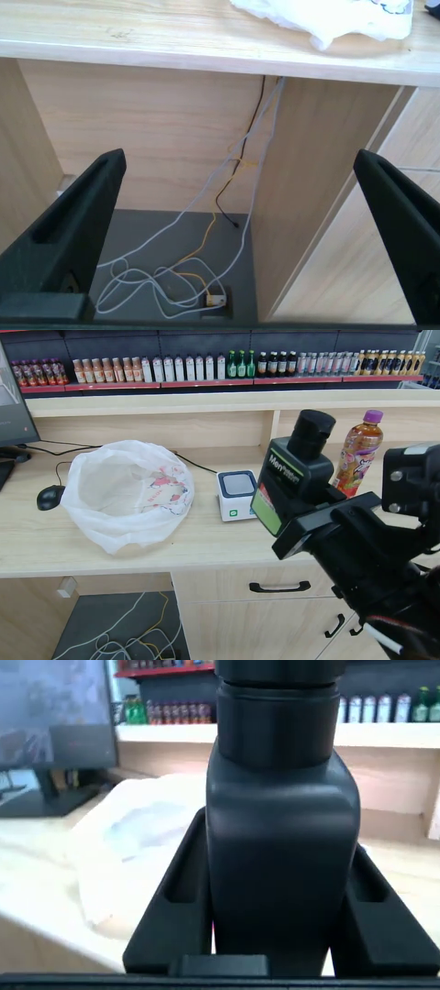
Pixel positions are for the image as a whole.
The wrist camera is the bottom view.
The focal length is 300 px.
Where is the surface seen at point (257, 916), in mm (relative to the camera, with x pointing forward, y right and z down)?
(80, 10, 24)

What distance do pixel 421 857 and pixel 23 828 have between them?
0.815 m

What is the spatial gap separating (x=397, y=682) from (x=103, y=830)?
1936 mm

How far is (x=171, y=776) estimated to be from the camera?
0.562 meters

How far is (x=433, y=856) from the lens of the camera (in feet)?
1.452

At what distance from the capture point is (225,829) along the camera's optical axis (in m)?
0.067

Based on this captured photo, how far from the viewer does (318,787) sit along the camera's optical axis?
65 mm

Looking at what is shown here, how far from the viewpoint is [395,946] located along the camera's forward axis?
64 millimetres

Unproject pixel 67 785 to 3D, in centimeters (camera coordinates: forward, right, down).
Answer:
(93.1, -45.1, -11.6)

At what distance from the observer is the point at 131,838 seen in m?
0.552

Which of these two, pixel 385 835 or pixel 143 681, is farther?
pixel 143 681

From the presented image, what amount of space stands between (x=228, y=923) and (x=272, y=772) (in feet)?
0.139

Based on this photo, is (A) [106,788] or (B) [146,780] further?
(A) [106,788]

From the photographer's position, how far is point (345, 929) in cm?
7.7

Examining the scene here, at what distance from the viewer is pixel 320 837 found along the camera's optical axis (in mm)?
65

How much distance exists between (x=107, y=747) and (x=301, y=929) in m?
0.744

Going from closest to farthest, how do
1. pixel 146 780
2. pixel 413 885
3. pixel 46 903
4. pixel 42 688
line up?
pixel 413 885
pixel 46 903
pixel 146 780
pixel 42 688
